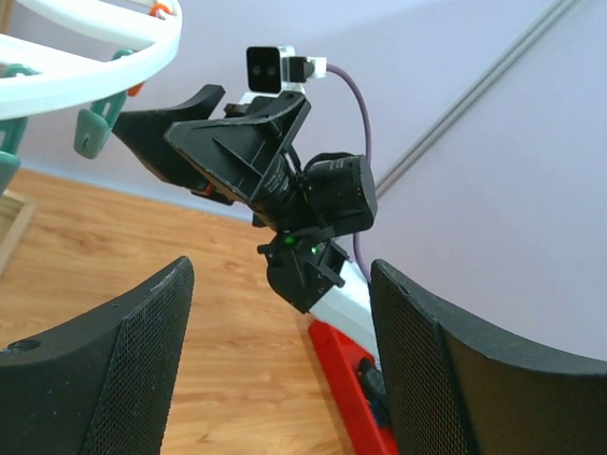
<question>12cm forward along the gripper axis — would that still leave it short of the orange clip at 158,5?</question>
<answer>yes</answer>
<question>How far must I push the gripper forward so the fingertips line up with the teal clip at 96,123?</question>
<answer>8.9cm</answer>
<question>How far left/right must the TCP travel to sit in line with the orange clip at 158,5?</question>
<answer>7.2cm left</answer>
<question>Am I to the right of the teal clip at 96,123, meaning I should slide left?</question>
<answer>yes</answer>
